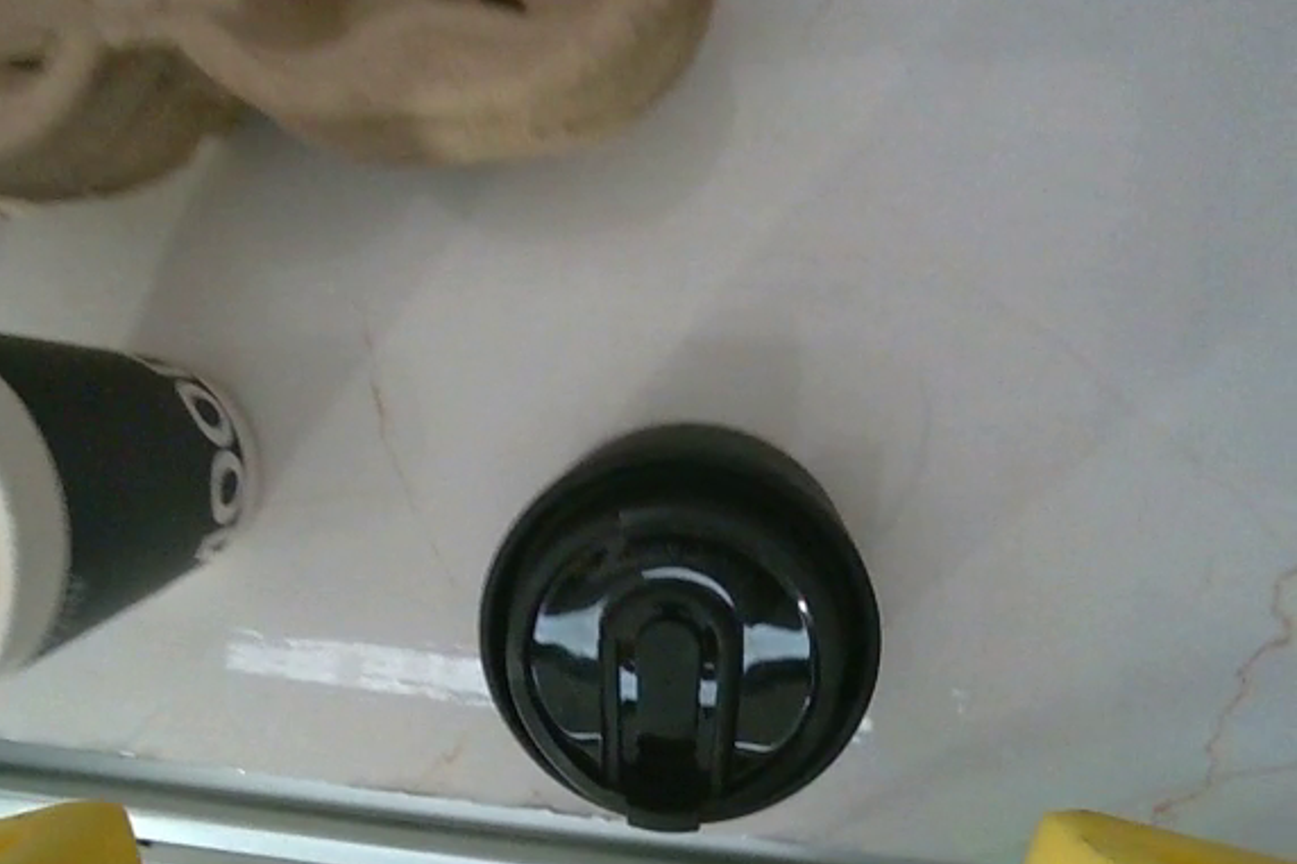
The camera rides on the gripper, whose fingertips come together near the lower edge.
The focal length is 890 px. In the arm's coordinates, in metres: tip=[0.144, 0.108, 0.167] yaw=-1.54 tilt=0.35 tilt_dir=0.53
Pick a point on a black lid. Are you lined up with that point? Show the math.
Black lid: pixel (679, 615)
Where the gripper would land: (655, 621)
Offset right in the picture: about 0.005 m
Offset up in the picture: about 0.002 m
Picture right, in the arm's axes = (cos(yaw), sin(yaw)) = (cos(-1.54), sin(-1.54)) = (0.031, -1.000)
Picture up, in the arm's axes = (-sin(yaw), cos(yaw)) = (1.000, 0.031)
Move = offset right * picture right + offset up * picture up = 0.005 * (0.031, -1.000) + 0.002 * (1.000, 0.031) = (0.002, -0.005) m
Goal = tip + move = (0.144, 0.108) + (0.002, -0.005) = (0.146, 0.103) m
Length of the move = sqrt(0.002^2 + (-0.005)^2) = 0.005 m
Lined up (within 0.02 m)? 0.005 < 0.02, so yes
